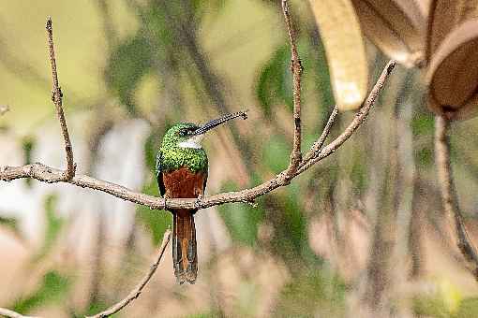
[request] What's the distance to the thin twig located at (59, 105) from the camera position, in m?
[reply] 1.236
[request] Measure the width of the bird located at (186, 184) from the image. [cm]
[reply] 5.7
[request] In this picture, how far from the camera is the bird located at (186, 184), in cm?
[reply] 144.9
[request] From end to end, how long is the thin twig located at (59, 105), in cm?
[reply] 16.6
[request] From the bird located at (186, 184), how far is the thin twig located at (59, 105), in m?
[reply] 0.258
